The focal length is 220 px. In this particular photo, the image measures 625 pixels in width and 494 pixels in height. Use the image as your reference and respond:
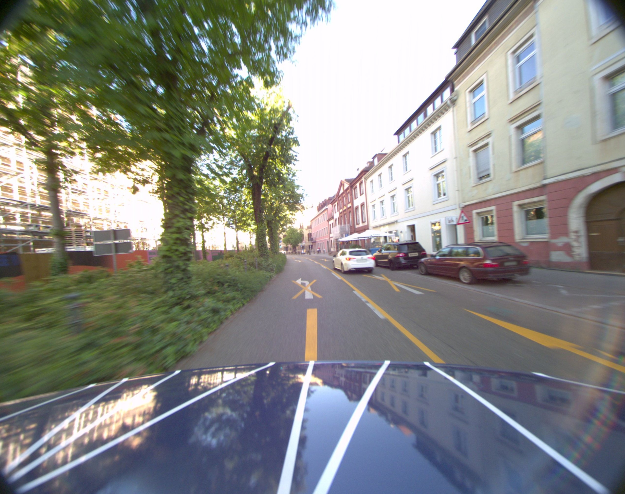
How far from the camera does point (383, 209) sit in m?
25.4

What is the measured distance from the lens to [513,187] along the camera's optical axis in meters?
10.5

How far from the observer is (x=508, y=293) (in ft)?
22.4

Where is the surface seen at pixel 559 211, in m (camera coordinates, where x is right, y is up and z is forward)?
(9.47, 1.35, 8.57)

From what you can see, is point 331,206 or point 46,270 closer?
point 46,270

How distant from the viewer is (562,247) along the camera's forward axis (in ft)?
28.0

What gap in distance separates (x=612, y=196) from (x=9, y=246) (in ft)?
109

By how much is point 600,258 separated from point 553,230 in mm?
1604

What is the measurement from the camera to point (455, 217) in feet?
47.3

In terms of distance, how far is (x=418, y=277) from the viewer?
35.2ft

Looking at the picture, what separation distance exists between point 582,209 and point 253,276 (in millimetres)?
12297

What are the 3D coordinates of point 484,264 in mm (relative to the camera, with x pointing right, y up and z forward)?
(5593, -574, 7271)

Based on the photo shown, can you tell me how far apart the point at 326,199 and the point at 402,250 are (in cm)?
4731

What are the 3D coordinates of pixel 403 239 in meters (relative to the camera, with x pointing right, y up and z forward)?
(8.55, 0.71, 20.88)

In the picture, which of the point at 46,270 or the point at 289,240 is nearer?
the point at 46,270

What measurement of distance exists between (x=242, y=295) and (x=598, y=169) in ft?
39.9

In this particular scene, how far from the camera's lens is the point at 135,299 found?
529 cm

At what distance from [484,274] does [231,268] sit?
10.6 m

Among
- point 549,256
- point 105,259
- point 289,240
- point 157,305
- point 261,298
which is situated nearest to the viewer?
point 157,305

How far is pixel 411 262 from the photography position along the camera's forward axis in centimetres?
1246

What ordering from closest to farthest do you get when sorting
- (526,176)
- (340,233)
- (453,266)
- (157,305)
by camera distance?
(157,305) < (453,266) < (526,176) < (340,233)

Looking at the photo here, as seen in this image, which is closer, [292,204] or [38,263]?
[38,263]

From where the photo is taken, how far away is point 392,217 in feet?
74.9
